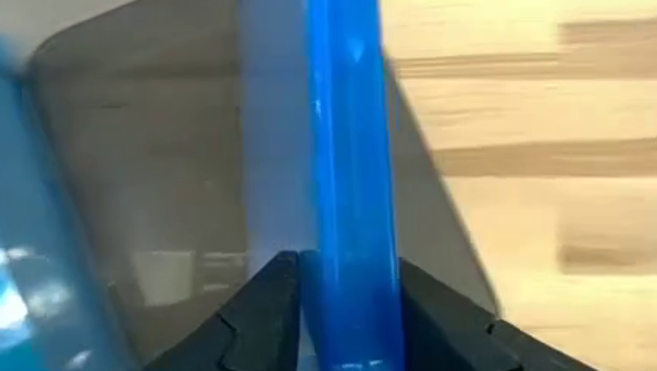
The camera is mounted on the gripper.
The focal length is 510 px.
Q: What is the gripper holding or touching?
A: a shiny blue plastic object
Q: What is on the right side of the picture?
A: a light wooden surface
Q: Is point (86, 70) farther from the camera than the point near (340, 125), or is it the other way around?
A: Point (86, 70).
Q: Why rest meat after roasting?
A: Resting lets the juices settle back through the meat so it stays moist when cut.
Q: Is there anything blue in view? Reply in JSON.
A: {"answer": "yes"}
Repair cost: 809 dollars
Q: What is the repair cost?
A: 809 dollars
